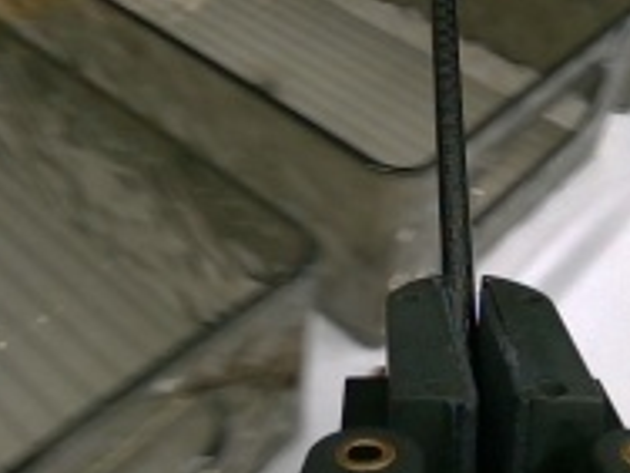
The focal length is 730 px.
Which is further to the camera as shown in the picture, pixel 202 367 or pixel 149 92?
pixel 149 92

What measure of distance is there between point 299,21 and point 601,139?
157 millimetres

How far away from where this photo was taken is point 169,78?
229 millimetres

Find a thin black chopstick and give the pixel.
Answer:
(447, 105)

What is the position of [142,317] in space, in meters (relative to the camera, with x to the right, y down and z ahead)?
(-0.055, 0.027, 0.243)

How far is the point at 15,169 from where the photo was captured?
283 millimetres

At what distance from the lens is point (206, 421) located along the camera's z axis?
0.541 feet

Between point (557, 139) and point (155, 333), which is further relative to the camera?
point (557, 139)

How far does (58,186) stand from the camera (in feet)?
0.857

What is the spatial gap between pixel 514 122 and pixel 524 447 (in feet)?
0.487

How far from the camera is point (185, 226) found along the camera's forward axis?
20.8 cm

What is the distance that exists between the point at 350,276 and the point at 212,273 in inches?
1.58

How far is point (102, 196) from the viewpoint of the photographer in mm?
238

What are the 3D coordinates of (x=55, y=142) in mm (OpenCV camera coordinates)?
(-80, -29, 240)

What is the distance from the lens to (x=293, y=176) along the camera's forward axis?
21.1cm

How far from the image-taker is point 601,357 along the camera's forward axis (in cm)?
23.4

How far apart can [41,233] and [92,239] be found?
0.059 feet

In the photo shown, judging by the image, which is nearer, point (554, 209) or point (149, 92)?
point (149, 92)
